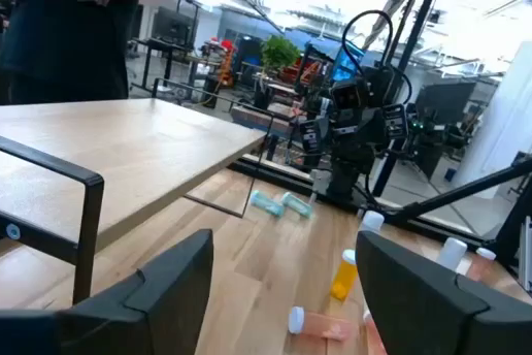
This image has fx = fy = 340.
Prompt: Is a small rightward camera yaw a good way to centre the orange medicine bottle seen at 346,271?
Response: yes

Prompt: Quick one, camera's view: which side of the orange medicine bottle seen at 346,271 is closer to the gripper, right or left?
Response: left

